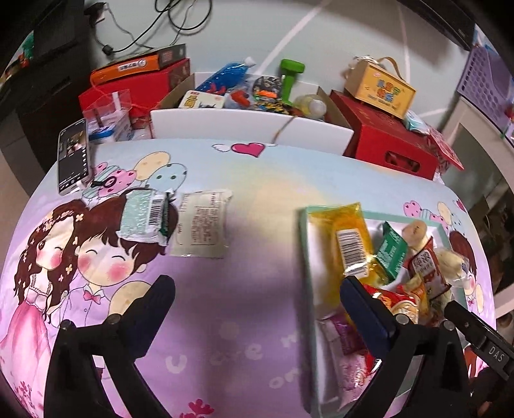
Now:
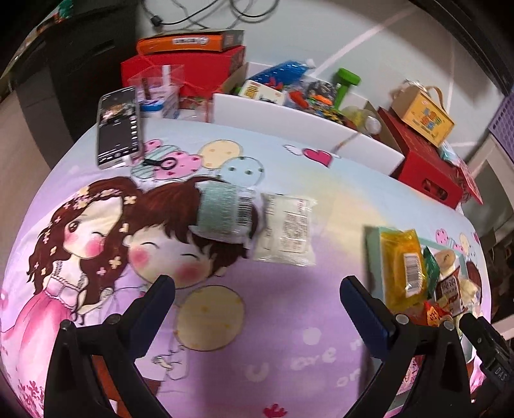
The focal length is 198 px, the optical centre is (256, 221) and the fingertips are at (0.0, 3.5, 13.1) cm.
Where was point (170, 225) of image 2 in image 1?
[106, 234]
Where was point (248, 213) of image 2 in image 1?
[159, 213]
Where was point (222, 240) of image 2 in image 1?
[142, 240]
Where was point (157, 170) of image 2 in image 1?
[101, 189]
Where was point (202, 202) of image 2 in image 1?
[125, 209]
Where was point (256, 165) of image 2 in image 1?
[181, 169]
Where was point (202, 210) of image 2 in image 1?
[123, 216]
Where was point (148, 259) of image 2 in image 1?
[89, 264]
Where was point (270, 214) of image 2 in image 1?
[181, 212]
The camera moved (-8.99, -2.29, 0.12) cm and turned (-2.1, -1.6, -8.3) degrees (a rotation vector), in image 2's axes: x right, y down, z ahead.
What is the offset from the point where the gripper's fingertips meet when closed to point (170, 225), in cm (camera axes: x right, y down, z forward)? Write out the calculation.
In image 1: (106, 234)
Lens distortion: too large to triangulate
Estimated depth ≈ 20.0 cm
Right of the camera ≈ -9.3 cm
Down from the camera ≈ 0.5 cm
Offset = (right, down, depth) - fingertips = (-9.3, 0.5, 20.0) - (0.0, 3.5, 13.1) = (-9.3, -3.0, 6.9) cm
If I closed now, would that point be between the fingertips? no
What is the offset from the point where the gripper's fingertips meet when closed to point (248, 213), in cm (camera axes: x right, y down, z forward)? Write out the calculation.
In image 1: (159, 213)
Lens distortion: too large to triangulate
Estimated depth ≈ 19.8 cm
Right of the camera = (x - centre x) × depth / focal length = (248 - 256) × 19.8 / 198 = -0.8 cm
Down from the camera = (y - centre y) × depth / focal length = (213 - 221) × 19.8 / 198 = -0.8 cm
Offset = (right, down, depth) - fingertips = (-0.8, -0.8, 19.8) - (0.0, 3.5, 13.1) = (-0.8, -4.3, 6.7) cm
If I closed now, would that point be between the fingertips? no
